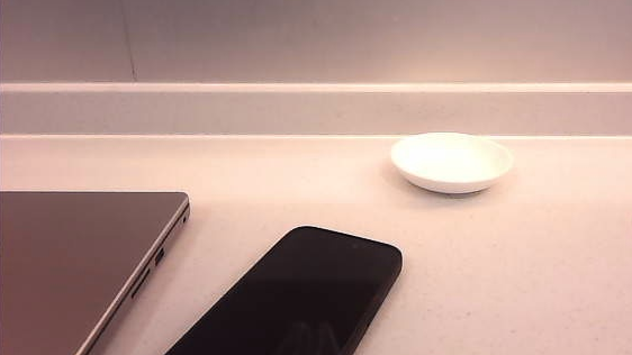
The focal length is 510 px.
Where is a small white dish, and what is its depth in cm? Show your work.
Position in the image: (453, 163)
Edge pixels: (394, 162), (512, 162)
Span in the image = 512 - 394 = 118 px
Physical span: about 10.0 cm
Distance = focal length * physical span / span in the image = 510 * 10.0 / 118 = 43.2 cm
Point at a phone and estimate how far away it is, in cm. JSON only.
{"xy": [322, 275], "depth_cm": 30.0}
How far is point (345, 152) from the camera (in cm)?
49.5
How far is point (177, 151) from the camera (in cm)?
49.9
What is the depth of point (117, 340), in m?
0.266
